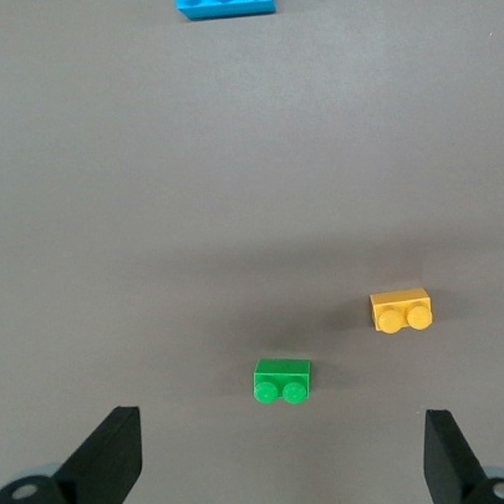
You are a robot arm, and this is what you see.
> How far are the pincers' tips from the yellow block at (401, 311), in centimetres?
approx. 37.5 cm
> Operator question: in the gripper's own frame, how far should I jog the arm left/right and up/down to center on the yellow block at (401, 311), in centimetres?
right by 10.3 cm; down by 4.9 cm
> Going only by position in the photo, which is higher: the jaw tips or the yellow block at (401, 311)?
the yellow block at (401, 311)
